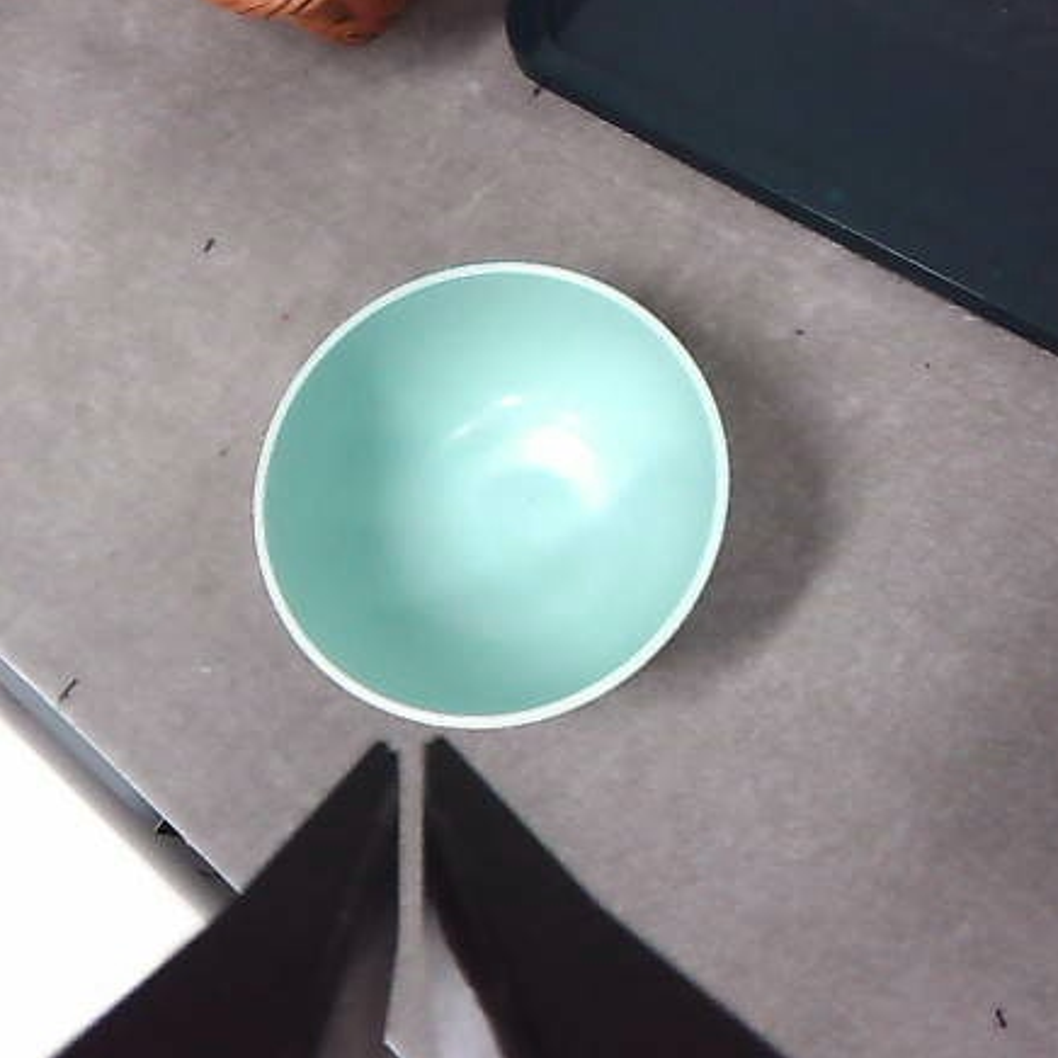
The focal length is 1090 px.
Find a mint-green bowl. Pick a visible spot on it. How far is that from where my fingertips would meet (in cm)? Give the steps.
Where the fingertips would meet: at (413, 776), depth ~ 12.3 cm
Mint-green bowl: at (496, 479), depth ~ 33.2 cm
Ahead = object depth - fingertip depth = 33.2 - 12.3 = 20.9 cm
Right of the fingertips ~ 2.7 cm
Down from the fingertips ~ -4.0 cm
Total distance = sqrt(ahead**2 + right**2 + down**2) = sqrt(20.9**2 + 2.7**2 + (-4.0)**2) = 21.4 cm
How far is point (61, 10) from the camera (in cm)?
43.7
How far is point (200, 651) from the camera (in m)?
0.349
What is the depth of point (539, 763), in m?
0.309
